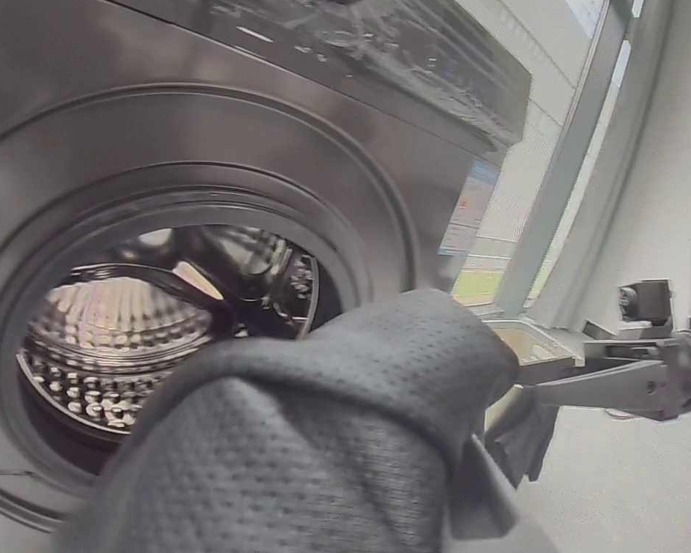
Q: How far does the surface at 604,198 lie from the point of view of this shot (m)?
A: 1.80
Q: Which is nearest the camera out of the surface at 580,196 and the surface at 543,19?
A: surface at 543,19
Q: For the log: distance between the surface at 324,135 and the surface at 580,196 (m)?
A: 2.13
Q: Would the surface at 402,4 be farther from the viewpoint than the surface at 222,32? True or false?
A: true
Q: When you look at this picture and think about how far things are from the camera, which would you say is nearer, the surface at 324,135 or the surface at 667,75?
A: surface at 324,135
